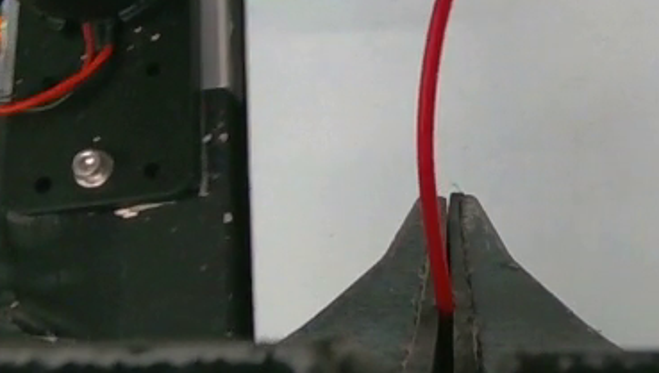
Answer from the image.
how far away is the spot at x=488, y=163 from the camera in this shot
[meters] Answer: Approximately 0.277 meters.
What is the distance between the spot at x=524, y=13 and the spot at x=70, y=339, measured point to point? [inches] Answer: roughly 8.0 inches
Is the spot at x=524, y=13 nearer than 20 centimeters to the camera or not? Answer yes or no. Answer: no
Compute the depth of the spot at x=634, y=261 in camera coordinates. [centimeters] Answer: The camera is 25.8 centimeters from the spot at x=634, y=261.
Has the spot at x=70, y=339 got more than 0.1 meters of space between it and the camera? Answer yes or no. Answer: yes
